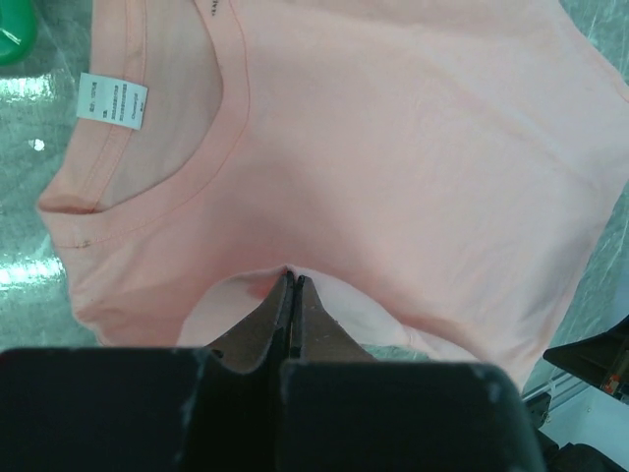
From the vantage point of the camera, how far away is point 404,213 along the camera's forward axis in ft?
1.189

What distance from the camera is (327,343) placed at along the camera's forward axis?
0.270 ft

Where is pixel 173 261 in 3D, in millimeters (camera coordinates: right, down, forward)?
(-97, 16, 267)

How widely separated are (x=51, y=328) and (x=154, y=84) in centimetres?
16.9

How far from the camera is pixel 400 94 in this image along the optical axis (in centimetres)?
31.9

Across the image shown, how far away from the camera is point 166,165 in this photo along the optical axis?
24.9cm

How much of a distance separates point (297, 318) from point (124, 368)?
0.071 metres

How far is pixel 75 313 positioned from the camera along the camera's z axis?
0.248 metres

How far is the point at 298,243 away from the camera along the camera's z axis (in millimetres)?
316

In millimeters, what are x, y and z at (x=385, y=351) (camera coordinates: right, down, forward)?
(79, 122, 416)

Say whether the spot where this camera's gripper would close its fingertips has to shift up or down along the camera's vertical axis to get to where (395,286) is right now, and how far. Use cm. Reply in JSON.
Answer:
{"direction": "down", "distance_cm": 3.0}

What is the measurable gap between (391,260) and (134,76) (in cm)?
25.9

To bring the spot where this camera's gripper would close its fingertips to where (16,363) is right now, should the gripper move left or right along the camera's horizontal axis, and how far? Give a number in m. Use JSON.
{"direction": "left", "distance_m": 0.020}

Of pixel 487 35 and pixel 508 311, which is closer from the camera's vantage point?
pixel 487 35

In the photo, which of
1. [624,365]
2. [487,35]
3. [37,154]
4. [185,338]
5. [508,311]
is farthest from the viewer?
[508,311]

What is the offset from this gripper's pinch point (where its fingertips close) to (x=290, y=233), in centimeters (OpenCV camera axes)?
(-1.2, -2.2, 16.0)

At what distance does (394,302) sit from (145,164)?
0.263m

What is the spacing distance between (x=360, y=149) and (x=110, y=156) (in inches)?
7.26

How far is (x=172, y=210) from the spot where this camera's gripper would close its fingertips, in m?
0.144

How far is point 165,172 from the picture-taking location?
0.250m

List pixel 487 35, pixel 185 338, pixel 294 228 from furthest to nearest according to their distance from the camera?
pixel 487 35 → pixel 294 228 → pixel 185 338

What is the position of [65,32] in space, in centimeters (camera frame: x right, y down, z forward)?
(-13.3, -11.0, 20.3)

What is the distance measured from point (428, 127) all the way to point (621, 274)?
55.6 cm

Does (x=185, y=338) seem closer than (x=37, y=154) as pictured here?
No

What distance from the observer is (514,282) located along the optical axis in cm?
49.6

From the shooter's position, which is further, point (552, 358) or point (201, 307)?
point (552, 358)

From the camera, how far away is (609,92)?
0.470m
